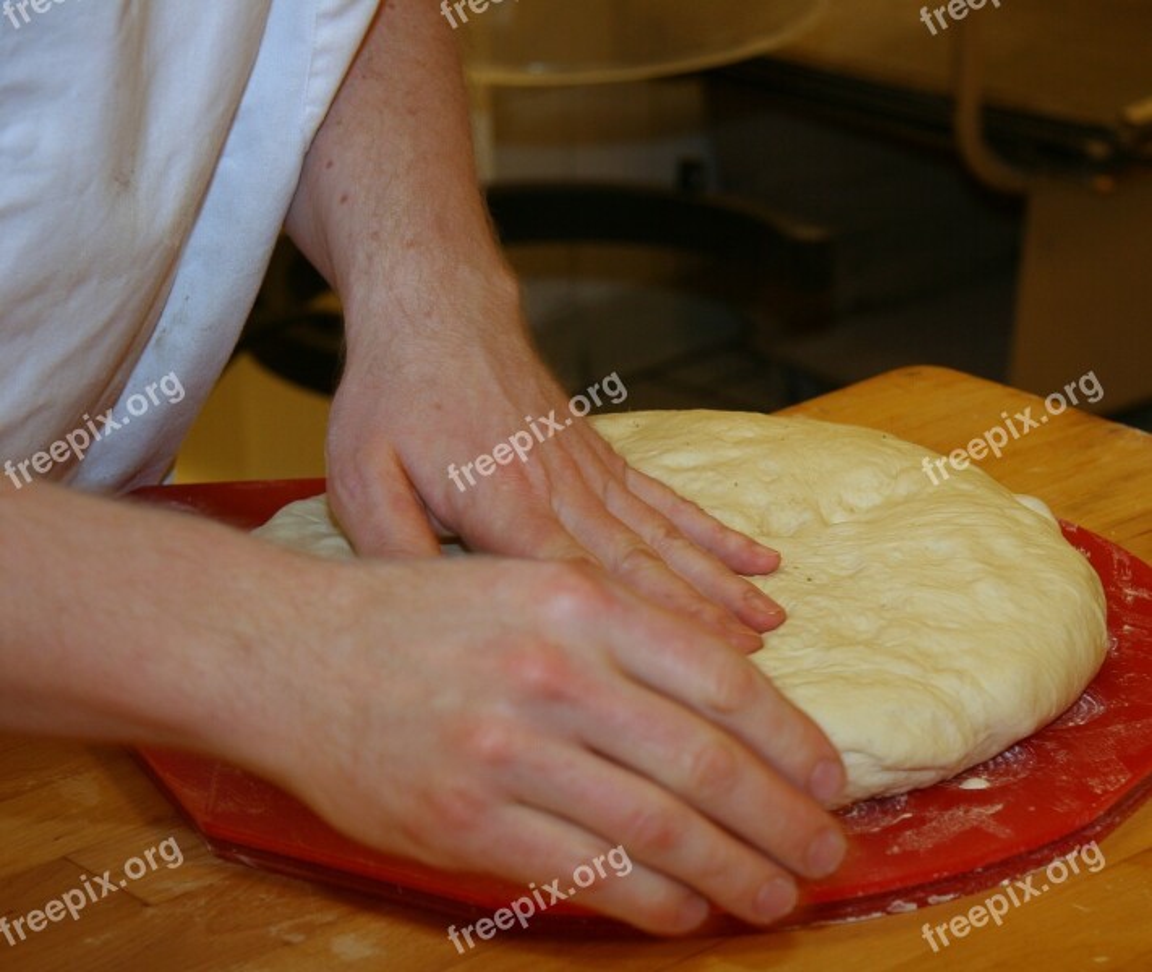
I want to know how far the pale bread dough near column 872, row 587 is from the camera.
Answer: approx. 89 centimetres
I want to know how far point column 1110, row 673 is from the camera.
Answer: approx. 90 centimetres
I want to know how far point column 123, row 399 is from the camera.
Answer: approx. 101 centimetres
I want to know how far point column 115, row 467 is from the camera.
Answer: approx. 103 centimetres
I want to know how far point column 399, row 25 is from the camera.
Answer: approx. 102 centimetres
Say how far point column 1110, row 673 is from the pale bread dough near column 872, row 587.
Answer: approx. 9 centimetres
